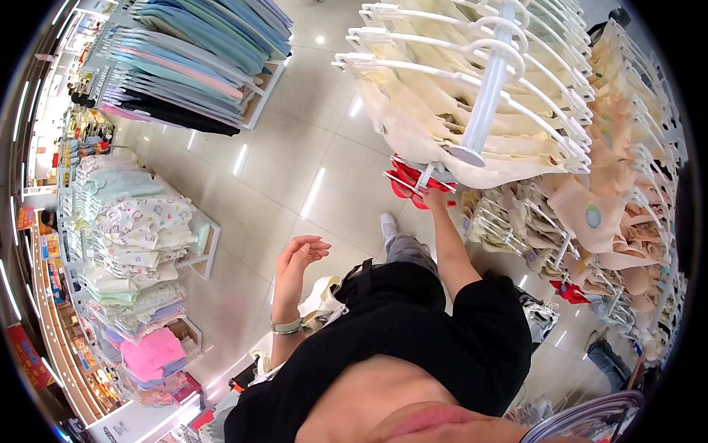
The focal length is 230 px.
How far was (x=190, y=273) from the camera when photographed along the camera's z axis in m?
1.731

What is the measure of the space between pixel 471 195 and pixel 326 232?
0.944m

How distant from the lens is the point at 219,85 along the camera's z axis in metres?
0.843

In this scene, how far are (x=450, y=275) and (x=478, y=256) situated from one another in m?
1.036

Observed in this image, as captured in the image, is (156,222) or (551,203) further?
(156,222)

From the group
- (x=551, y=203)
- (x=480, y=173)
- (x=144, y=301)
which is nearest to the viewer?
(x=480, y=173)

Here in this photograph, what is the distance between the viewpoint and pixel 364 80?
0.674ft

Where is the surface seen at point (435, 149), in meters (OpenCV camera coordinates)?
(0.105, -0.091, 0.270)

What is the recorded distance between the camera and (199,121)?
889mm

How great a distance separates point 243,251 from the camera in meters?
1.618

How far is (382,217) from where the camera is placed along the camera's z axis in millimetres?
1377

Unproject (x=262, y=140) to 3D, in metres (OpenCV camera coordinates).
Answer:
(-0.644, -0.572, 1.460)

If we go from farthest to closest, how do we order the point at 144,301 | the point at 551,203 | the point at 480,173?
the point at 144,301 > the point at 551,203 > the point at 480,173

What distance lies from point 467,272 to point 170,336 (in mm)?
2373

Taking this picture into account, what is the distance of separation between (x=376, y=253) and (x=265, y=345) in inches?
37.61

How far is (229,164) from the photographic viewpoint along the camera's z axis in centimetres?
163.1

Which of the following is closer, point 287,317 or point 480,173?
point 480,173

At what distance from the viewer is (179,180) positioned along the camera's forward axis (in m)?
1.633

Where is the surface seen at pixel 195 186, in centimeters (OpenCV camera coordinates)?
(-139.9, -30.5, 166.6)

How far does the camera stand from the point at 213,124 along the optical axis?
97.8 centimetres

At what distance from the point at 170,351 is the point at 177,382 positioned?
551mm

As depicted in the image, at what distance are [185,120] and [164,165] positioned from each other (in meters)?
1.357

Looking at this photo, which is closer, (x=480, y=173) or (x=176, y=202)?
(x=480, y=173)
